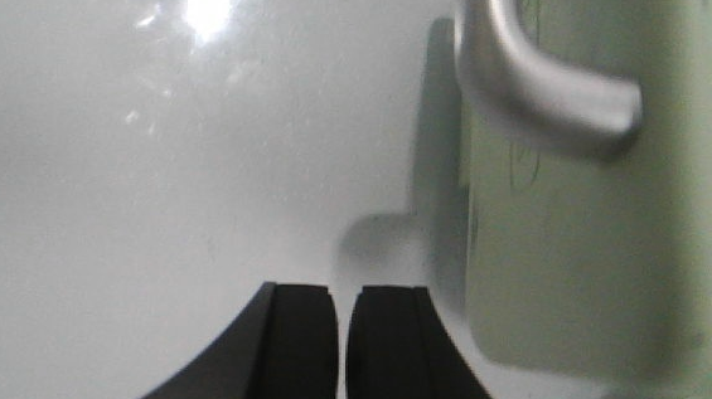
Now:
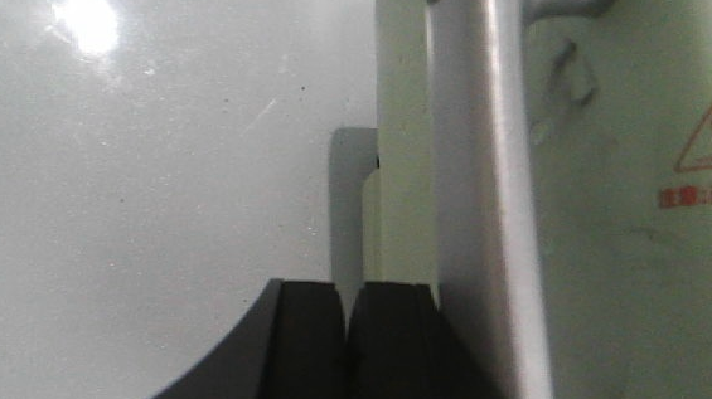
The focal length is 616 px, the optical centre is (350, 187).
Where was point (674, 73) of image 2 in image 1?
out of view
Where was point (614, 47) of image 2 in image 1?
out of view
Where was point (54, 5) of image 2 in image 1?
out of view
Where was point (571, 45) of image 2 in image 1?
out of view
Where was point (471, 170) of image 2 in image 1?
out of view
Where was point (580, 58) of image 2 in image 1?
out of view
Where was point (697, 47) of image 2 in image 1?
out of view
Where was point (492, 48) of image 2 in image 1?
out of view
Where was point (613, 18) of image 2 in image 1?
out of view
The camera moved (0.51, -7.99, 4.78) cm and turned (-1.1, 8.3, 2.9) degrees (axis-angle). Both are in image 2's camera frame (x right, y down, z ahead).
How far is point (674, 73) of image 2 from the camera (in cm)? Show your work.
Same point in image 1: out of view, so can't triangulate
Depth ≈ 12.5 cm
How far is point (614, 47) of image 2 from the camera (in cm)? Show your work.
Same point in image 1: out of view, so can't triangulate
Depth ≈ 13.7 cm
